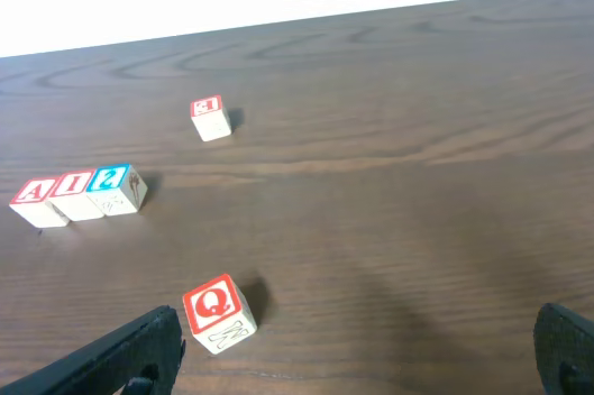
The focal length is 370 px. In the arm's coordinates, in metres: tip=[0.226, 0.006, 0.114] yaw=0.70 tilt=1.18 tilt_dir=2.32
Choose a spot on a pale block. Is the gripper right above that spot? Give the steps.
Pale block: pixel (30, 203)
Spot straight below the gripper: below the picture
Error right in the picture ≈ -0.274 m
Error up in the picture ≈ 0.155 m
Picture right, in the arm's axes = (cos(yaw), sin(yaw)) = (cos(0.70), sin(0.70)) = (0.765, 0.644)
Picture up, in the arm's axes = (-sin(yaw), cos(yaw)) = (-0.644, 0.765)
Move = error right × picture right + error up × picture up = -0.274 × (0.765, 0.644) + 0.155 × (-0.644, 0.765) = (-0.309, -0.058) m
New position = tip + move = (0.226, 0.006) + (-0.309, -0.058) = (-0.083, -0.052) m
Length of the move = √((-0.309)² + (-0.058)²) = 0.314 m
Lined up (within 0.02 m)? 0.314 ≥ 0.02, so no
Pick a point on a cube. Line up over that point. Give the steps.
Cube: pixel (222, 324)
Spot straight below the gripper: below the picture
Error right in the picture ≈ -0.087 m
Error up in the picture ≈ 0.050 m
Picture right, in the arm's axes = (cos(yaw), sin(yaw)) = (cos(0.70), sin(0.70)) = (0.765, 0.644)
Picture up, in the arm's axes = (-sin(yaw), cos(yaw)) = (-0.644, 0.765)
Move = error right × picture right + error up × picture up = -0.087 × (0.765, 0.644) + 0.050 × (-0.644, 0.765) = (-0.099, -0.018) m
New position = tip + move = (0.226, 0.006) + (-0.099, -0.018) = (0.127, -0.012) m
Length of the move = √((-0.099)² + (-0.018)²) = 0.101 m
Already lined up (within 0.02 m)? 0.101 ≥ 0.02, so no
